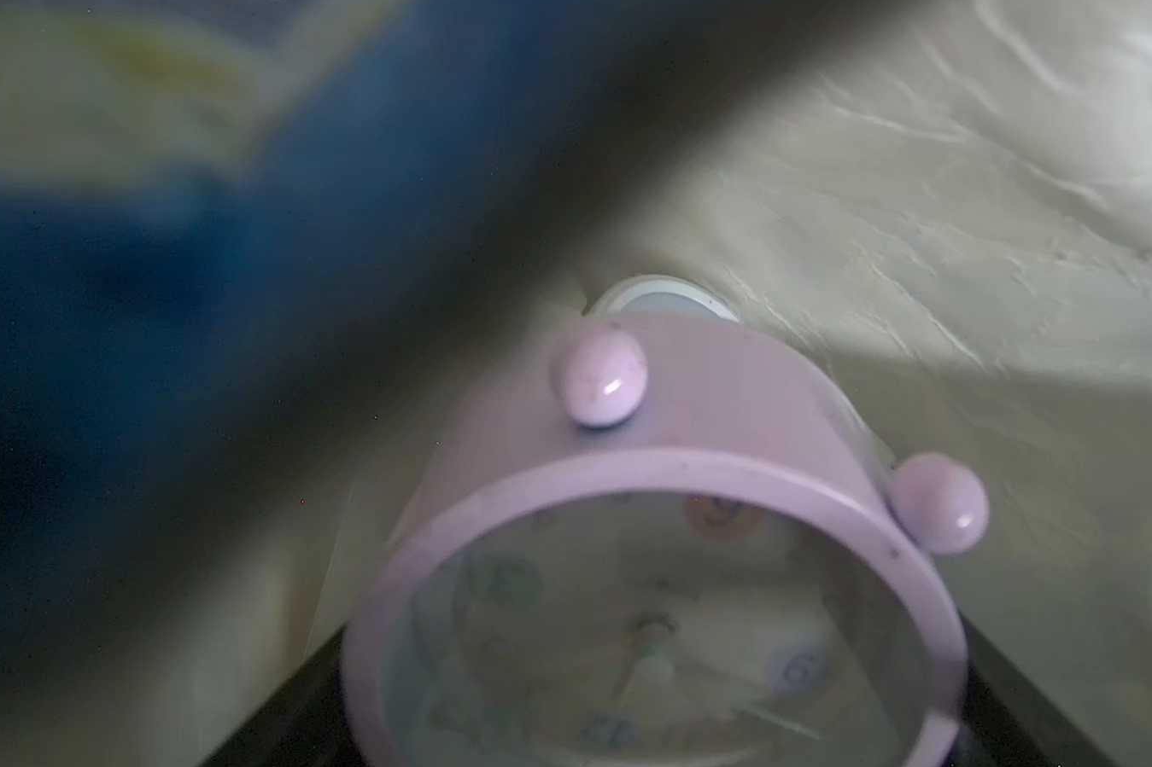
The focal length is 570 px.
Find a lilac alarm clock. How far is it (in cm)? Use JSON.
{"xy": [656, 599], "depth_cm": 8.6}
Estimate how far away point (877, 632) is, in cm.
8.2
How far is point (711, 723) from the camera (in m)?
0.095
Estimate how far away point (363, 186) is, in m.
0.280
